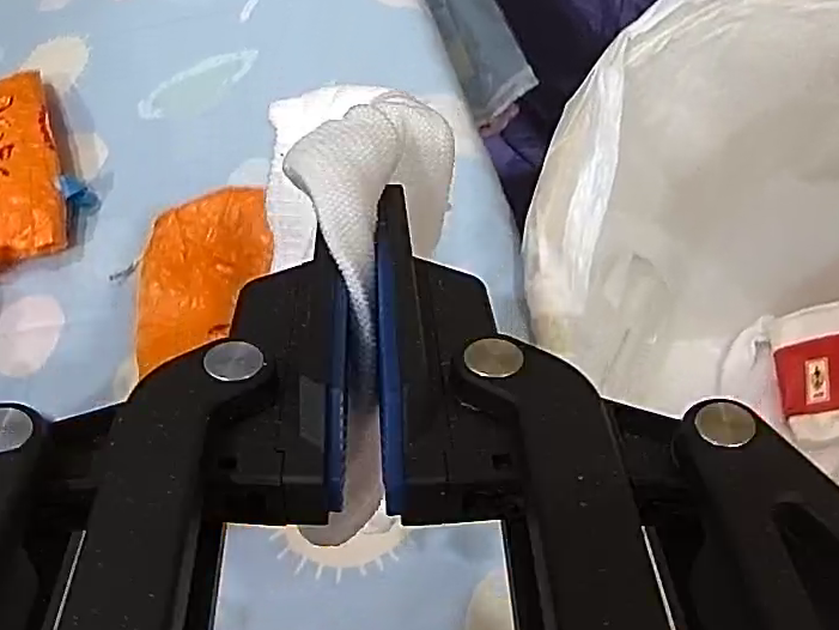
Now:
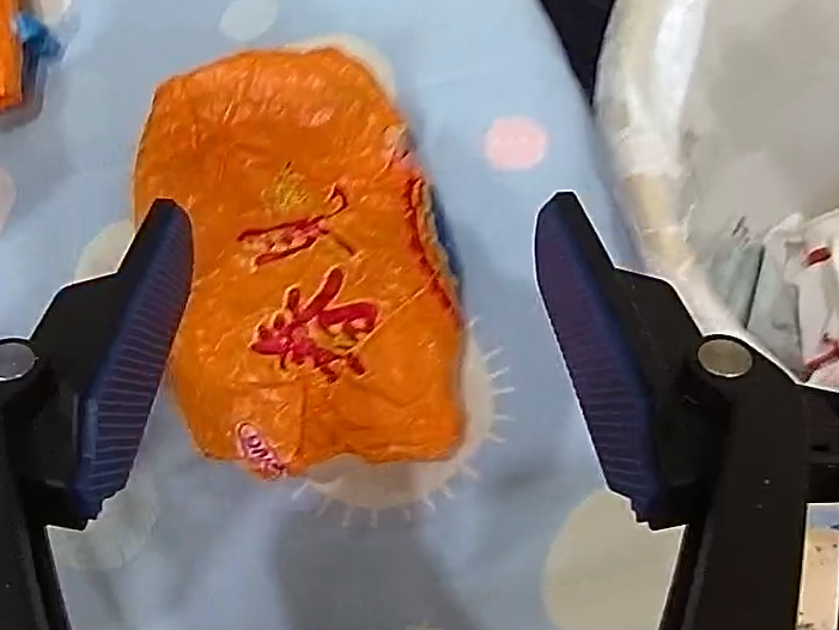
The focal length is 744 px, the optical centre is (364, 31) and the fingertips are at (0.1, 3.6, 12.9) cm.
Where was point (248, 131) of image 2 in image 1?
[222, 248]
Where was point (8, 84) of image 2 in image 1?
[56, 234]
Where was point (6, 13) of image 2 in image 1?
[51, 174]
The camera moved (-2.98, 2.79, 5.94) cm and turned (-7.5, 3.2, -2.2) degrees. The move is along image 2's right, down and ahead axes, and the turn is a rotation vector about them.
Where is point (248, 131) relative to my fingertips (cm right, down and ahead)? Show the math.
Same point in image 1: (222, 248)
Lens distortion: too large to triangulate
Depth ≈ 22.1 cm
Right of the camera = (x - centre x) × depth / focal length = (248 - 364) × 22.1 / 744 = -3.4 cm
Down from the camera = (y - centre y) × depth / focal length = (131 - 31) × 22.1 / 744 = 3.0 cm
From the fingertips = (right, down, depth) - fingertips = (-3.4, 3.0, 22.1) - (0.1, 3.6, 12.9) = (-3.5, -0.6, 9.2) cm
Between the fingers? no
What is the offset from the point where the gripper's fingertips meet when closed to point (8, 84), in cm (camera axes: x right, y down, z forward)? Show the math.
Same point in image 1: (56, 234)
Lens distortion: too large to triangulate
Depth ≈ 26.7 cm
Right of the camera ≈ -13.9 cm
Down from the camera ≈ 2.1 cm
From the fingertips = (right, down, depth) - fingertips = (-13.9, 2.1, 26.7) - (0.1, 3.6, 12.9) = (-14.0, -1.5, 13.8) cm
Between the fingers? no
